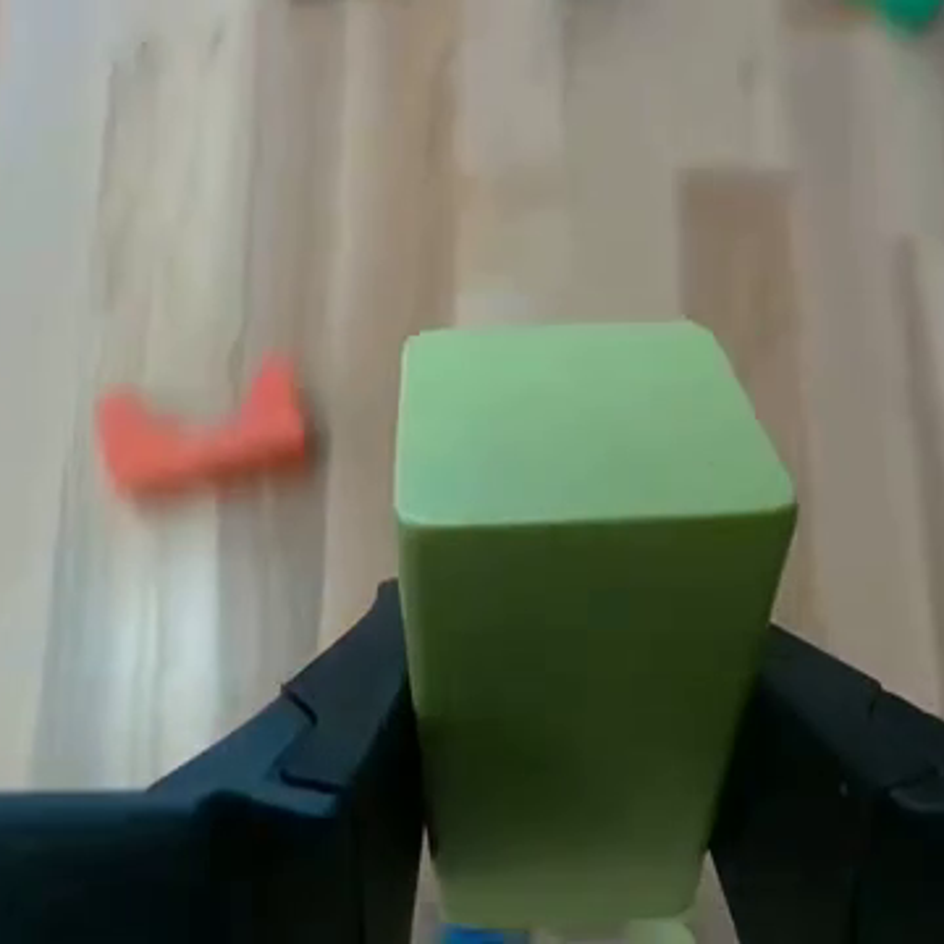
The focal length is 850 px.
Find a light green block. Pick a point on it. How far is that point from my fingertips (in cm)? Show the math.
Where the fingertips would meet: pixel (548, 628), depth ≈ 11.0 cm
Light green block: pixel (593, 481), depth ≈ 6.9 cm
Forward = object depth - fingertip depth = 6.9 - 11.0 = -4.1 cm
Right of the fingertips ≈ 0.0 cm
Down from the fingertips ≈ -1.9 cm
Distance = √(forward² + right² + down²) = √((-4.1)² + 0.0² + (-1.9)²) = 4.5 cm
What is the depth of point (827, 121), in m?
0.349
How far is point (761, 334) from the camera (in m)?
0.324
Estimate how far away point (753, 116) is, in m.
0.345
